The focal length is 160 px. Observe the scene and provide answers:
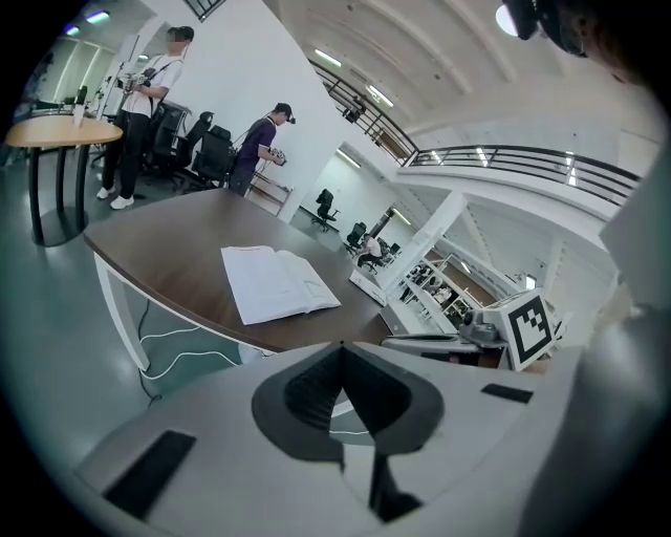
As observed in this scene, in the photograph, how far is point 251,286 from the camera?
38.4cm

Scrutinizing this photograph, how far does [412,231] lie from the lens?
6053mm

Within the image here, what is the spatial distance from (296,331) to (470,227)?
14.458ft

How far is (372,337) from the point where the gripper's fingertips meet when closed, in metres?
0.531

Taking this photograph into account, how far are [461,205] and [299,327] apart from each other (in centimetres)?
301.0

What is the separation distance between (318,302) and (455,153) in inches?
176.54

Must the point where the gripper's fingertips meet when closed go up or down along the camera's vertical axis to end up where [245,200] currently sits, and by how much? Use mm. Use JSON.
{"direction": "up", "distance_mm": 450}

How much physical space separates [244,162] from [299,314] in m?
1.778

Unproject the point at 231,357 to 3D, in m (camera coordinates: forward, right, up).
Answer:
(0.809, -0.679, -0.577)

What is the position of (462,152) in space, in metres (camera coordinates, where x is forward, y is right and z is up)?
(2.619, 2.858, 2.616)

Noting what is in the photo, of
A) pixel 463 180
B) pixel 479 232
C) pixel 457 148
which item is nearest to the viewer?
pixel 463 180

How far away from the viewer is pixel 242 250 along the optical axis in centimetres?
46.6

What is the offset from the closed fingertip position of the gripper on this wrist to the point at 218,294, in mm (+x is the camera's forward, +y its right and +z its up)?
(202, -284, -12)

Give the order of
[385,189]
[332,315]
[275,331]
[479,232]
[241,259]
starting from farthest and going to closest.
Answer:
1. [385,189]
2. [479,232]
3. [332,315]
4. [241,259]
5. [275,331]

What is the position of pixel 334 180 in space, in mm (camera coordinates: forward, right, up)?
(4773, -118, 2759)

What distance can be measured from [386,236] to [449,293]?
333.7 cm

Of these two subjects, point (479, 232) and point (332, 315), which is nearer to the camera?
point (332, 315)

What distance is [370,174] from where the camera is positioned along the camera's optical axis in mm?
4856

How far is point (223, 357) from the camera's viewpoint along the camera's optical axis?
2.550ft

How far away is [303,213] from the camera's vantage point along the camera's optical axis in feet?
16.353

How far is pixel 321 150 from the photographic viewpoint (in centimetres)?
232.7

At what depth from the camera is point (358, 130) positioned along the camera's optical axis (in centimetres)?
335.5

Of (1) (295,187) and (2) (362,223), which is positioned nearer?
(1) (295,187)

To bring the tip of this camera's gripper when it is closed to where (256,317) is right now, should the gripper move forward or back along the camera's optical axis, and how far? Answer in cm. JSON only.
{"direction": "forward", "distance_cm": 22.1}

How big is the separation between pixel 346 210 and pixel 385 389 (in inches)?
221.96

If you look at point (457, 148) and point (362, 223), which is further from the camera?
point (362, 223)

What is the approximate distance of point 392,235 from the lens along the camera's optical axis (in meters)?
6.039
